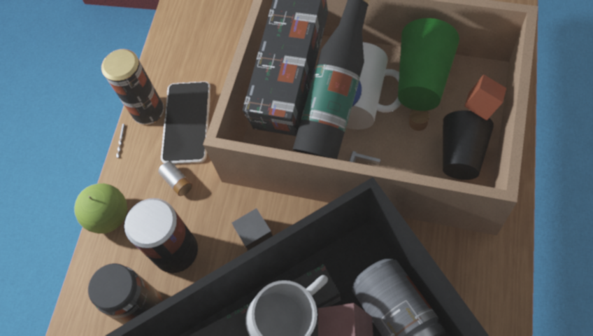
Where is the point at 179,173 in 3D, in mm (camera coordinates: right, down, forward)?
(-173, 8, 904)

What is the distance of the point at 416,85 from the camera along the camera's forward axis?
0.847 m

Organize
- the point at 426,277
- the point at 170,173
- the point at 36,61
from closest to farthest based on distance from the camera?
the point at 426,277 < the point at 170,173 < the point at 36,61

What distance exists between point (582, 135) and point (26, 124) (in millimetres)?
1815

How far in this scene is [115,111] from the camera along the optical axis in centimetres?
208.9

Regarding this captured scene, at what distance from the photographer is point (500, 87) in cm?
83.3

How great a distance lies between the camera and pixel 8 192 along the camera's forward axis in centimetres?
199.3

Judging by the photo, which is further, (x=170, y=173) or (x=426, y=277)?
(x=170, y=173)

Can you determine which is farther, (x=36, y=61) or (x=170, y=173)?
(x=36, y=61)

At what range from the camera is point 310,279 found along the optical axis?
79.5 centimetres

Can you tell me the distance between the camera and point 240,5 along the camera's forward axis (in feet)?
3.474

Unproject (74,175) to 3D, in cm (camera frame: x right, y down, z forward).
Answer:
(-72.2, 2.4, 199.7)

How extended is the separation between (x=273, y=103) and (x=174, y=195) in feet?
0.758

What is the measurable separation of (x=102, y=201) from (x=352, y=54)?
0.395m

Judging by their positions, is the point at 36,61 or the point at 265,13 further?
the point at 36,61

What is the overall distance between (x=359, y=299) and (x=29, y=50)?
75.14 inches

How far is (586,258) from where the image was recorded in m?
1.724

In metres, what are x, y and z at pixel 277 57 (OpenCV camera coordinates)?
(-0.024, -0.145, 0.811)

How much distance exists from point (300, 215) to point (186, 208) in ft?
0.555

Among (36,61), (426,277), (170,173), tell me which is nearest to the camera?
(426,277)

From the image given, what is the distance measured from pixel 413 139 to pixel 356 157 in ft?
0.298

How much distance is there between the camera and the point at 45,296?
1828mm

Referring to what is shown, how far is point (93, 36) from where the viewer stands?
2240 mm
